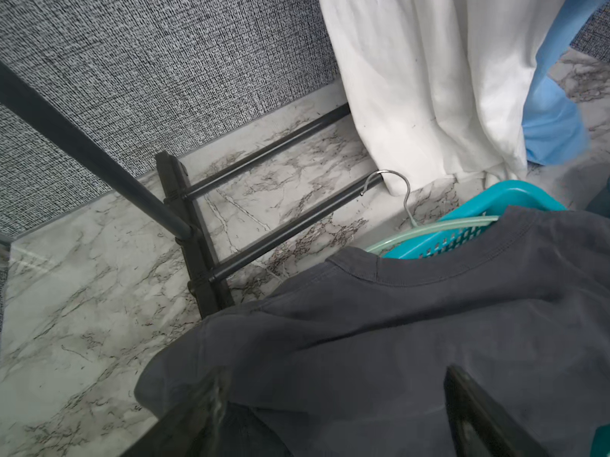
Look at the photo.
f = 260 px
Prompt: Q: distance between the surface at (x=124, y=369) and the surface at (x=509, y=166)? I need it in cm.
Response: 55.2 cm.

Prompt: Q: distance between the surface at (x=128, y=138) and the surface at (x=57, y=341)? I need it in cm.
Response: 33.3 cm.

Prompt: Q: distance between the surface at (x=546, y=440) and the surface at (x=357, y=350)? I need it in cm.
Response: 16.6 cm.

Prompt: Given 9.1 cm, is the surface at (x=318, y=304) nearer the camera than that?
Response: No.

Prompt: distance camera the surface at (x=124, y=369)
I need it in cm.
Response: 34.2 cm.

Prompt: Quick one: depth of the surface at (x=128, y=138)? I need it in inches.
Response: 20.5 in.

